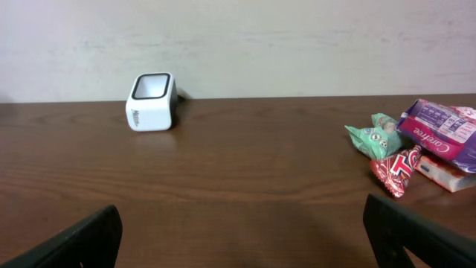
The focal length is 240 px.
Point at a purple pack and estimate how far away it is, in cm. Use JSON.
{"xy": [436, 125], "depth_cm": 31.0}
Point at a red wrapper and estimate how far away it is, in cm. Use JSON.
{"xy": [392, 168], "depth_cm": 30.9}
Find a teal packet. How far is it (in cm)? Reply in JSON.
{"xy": [377, 141], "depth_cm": 36.6}
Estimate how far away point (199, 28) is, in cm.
54.1
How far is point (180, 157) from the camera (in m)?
0.42
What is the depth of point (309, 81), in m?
0.58
